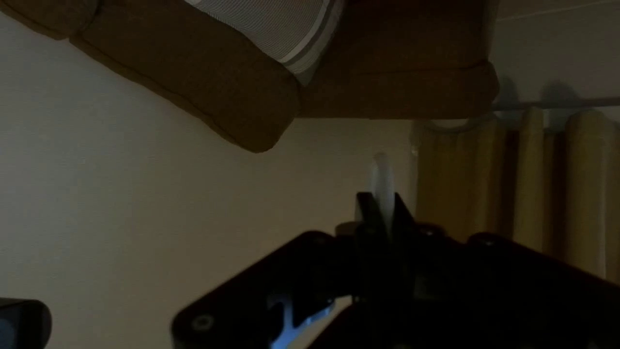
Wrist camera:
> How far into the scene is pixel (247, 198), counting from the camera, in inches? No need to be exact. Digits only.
56
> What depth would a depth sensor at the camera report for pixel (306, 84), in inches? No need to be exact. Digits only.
47
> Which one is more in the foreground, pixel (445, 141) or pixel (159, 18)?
pixel (159, 18)
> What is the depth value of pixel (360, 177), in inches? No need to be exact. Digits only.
56
